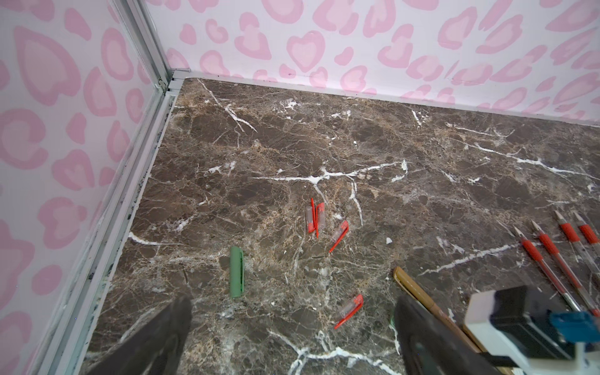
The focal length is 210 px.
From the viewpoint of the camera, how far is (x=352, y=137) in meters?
0.401

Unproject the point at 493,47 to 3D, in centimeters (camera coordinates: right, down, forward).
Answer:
(38.2, -24.8, 39.9)

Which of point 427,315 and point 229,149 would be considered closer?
point 427,315

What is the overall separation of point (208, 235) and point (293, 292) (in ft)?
0.442

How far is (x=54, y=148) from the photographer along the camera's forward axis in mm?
260

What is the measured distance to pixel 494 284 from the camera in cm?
30.7

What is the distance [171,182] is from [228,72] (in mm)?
266

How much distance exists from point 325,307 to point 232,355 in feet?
0.390

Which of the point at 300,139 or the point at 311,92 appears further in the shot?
the point at 311,92

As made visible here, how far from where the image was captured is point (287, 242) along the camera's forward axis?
0.300m

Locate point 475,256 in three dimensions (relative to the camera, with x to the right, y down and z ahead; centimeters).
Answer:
(28.1, 10.0, 32.3)

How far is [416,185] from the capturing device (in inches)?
14.50

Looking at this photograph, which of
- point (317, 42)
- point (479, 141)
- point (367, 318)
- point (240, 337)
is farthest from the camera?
point (479, 141)

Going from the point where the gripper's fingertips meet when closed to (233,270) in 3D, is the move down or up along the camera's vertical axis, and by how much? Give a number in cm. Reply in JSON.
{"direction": "down", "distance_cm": 4.8}

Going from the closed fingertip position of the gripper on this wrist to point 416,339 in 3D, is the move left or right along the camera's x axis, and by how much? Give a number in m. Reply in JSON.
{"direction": "right", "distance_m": 0.048}

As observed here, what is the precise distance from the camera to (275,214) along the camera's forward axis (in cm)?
31.6

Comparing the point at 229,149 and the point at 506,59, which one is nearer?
the point at 229,149

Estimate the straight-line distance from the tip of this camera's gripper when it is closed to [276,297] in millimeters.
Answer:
192

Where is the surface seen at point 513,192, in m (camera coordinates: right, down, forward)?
(0.407, 0.009, 0.386)

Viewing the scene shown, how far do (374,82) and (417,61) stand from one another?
0.086 meters

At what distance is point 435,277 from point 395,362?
12.1 cm

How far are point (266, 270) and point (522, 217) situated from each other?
444mm

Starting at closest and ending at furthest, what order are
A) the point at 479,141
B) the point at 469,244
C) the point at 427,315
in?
the point at 427,315 < the point at 469,244 < the point at 479,141

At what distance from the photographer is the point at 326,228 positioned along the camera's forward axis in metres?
0.315

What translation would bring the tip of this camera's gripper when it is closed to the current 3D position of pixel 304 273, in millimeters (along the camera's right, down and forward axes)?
(16, 59, 189)

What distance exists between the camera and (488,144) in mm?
434

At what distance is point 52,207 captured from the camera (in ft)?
0.858
